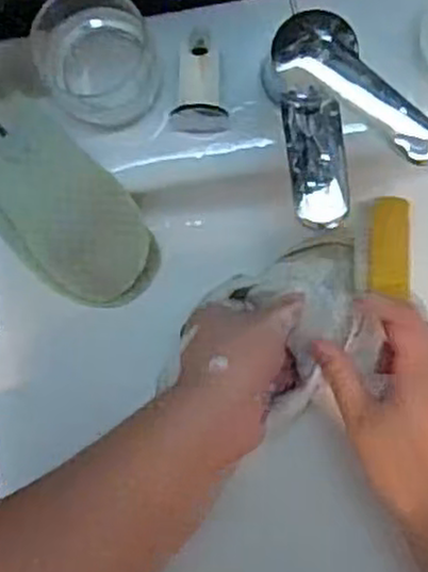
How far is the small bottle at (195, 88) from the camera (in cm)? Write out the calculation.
Endpoints: (199, 28), (198, 135)
Physical size ≈ 7.1 cm
Size in the image = √((199 − 198)² + (135 − 28)²) = 107 px
Focal length ≈ 770 px
Depth = focal length × physical size / size in the image = 770 × 7.1 / 107 = 51.1 cm
